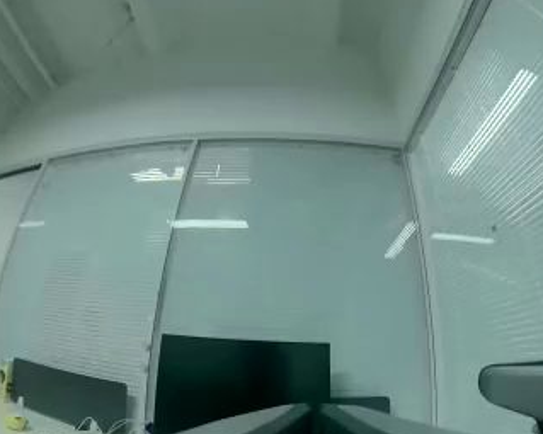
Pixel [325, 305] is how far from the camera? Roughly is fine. 1.03 m
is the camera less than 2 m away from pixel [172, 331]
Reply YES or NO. YES
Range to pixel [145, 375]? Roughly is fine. 0.92 m
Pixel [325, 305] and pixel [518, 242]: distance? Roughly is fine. 0.77 m
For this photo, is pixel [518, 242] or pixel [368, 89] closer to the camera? Pixel [518, 242]
